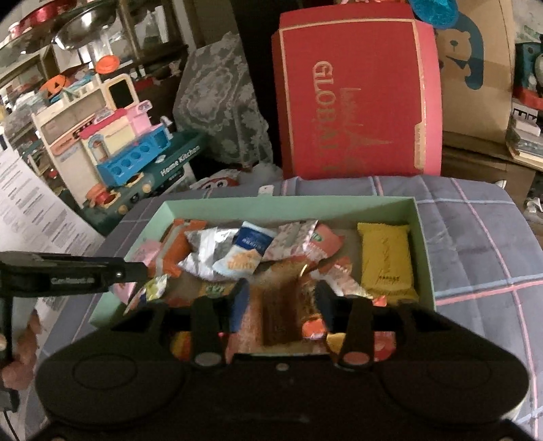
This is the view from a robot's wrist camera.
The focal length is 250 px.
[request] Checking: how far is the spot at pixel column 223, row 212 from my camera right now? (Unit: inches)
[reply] 15 in
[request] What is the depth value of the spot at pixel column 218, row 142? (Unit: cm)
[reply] 97 cm
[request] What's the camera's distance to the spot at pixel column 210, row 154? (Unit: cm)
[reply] 105 cm
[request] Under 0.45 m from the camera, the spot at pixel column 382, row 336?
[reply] Yes
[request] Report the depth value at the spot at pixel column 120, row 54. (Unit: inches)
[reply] 29 in
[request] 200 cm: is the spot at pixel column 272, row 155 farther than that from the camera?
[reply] No
